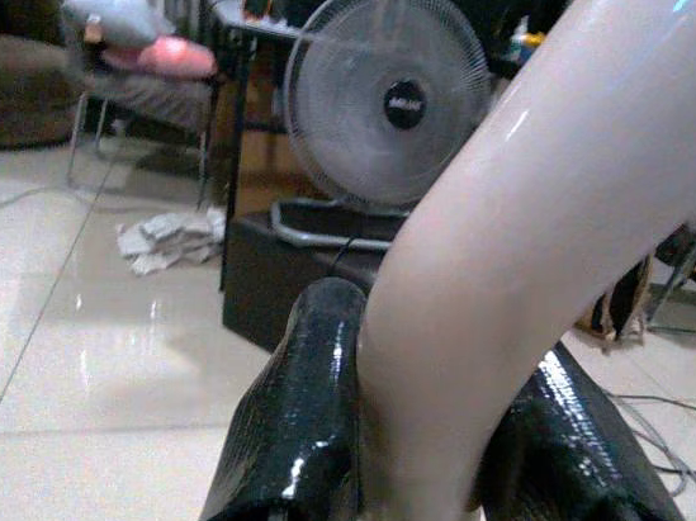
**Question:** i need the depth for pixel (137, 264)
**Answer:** 128.9 centimetres

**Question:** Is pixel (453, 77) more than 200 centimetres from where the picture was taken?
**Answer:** no

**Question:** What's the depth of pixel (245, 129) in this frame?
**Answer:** 112.3 centimetres

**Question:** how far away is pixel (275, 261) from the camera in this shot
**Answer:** 100.2 centimetres

